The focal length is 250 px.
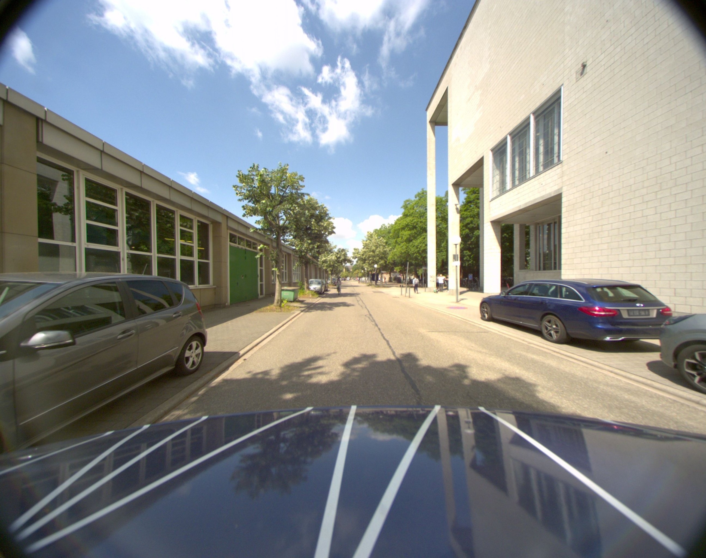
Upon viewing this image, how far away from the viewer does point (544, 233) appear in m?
14.4

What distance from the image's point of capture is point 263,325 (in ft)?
27.9

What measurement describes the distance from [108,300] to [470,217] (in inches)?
1544

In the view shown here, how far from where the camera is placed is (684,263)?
6.12 metres

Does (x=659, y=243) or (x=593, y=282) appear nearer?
(x=659, y=243)

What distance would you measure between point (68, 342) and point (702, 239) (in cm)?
1185

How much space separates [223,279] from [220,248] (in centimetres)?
154

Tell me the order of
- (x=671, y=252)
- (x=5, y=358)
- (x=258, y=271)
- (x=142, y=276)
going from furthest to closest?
(x=258, y=271) → (x=142, y=276) → (x=671, y=252) → (x=5, y=358)

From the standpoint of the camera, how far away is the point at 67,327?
8.78 ft

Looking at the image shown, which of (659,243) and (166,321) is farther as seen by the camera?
(659,243)

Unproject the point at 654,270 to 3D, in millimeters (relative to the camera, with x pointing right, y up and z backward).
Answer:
(8118, 313, -6707)

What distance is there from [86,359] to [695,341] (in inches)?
273

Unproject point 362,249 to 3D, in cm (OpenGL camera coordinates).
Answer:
(148, 594, -4635)

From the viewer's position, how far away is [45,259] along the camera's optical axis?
555 centimetres

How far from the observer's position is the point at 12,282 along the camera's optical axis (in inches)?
181

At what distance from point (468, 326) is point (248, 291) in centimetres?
1373

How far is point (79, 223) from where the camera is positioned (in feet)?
20.2

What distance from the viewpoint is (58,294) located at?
2480mm

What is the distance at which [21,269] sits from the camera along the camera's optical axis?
15.5 ft

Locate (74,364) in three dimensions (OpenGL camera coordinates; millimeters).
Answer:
(-2534, -744, -2242)

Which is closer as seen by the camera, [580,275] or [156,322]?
[156,322]

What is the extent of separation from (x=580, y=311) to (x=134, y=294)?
7662 millimetres

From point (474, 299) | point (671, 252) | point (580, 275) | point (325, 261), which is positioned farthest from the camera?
point (325, 261)
